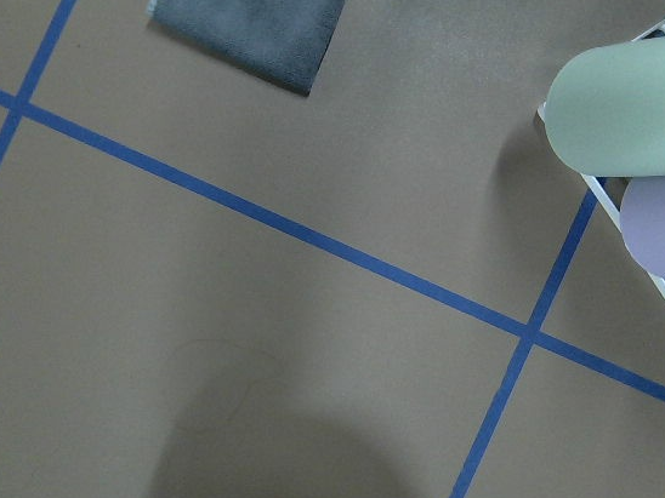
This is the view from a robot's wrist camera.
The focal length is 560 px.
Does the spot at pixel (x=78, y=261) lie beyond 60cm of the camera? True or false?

False.

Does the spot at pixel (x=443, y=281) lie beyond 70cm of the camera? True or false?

False.

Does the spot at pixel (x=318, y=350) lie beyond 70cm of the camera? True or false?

False.

